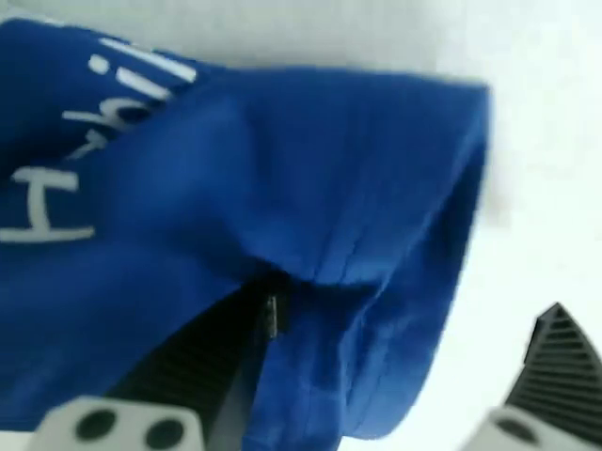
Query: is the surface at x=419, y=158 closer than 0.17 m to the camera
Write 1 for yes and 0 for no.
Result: 1
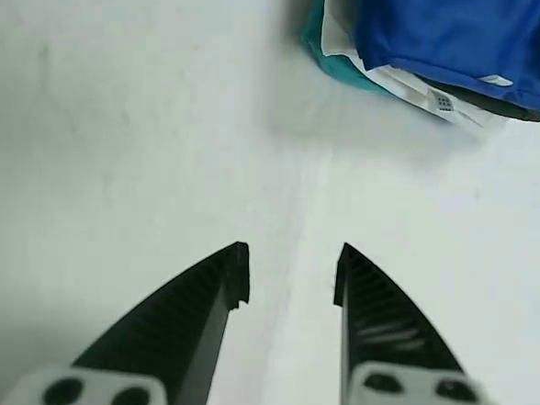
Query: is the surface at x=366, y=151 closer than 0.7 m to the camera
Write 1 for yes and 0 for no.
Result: 1
